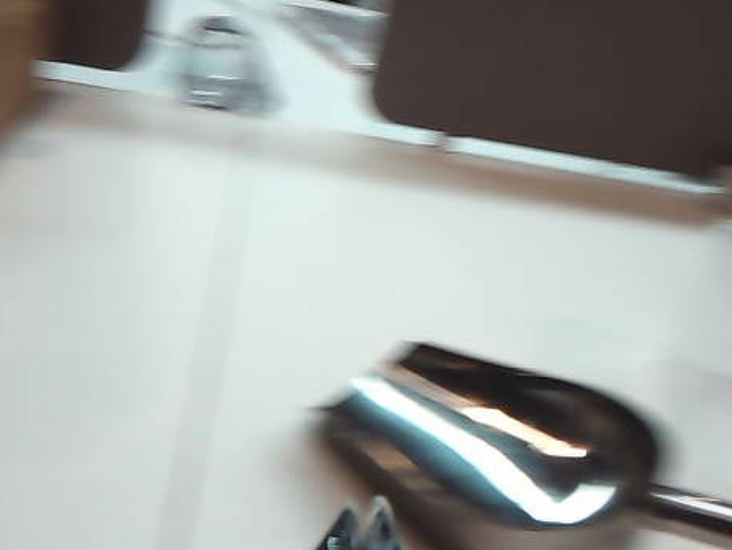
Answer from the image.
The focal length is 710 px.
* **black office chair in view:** No
